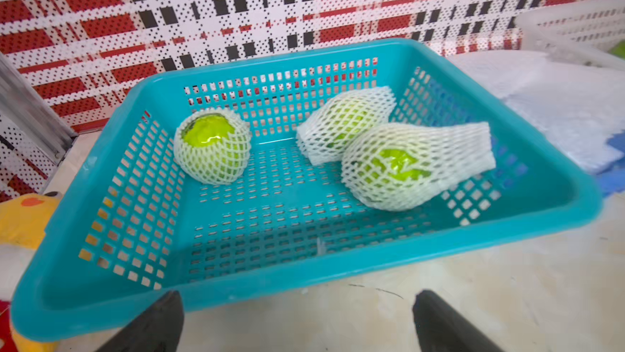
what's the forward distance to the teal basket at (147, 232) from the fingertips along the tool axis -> 11.0 centimeters.
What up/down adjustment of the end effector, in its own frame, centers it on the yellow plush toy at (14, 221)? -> Down 3.5 centimeters.
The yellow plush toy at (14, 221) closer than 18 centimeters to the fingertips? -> No.
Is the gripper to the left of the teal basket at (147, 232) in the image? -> No.
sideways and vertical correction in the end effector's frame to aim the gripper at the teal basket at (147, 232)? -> Left 13.8 centimeters, down 6.1 centimeters.
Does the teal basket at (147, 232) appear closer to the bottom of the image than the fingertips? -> No.
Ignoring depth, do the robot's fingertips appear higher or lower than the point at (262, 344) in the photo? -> Higher.
